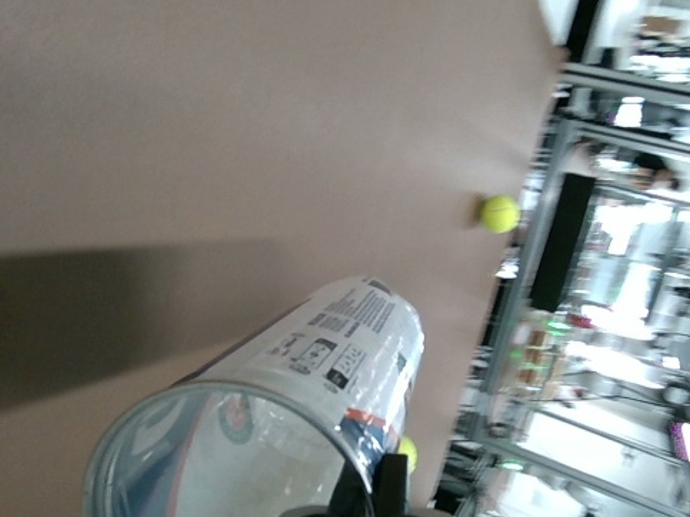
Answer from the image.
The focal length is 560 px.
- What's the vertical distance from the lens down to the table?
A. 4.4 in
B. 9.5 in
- B
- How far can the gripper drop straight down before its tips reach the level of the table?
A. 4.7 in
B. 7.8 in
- B
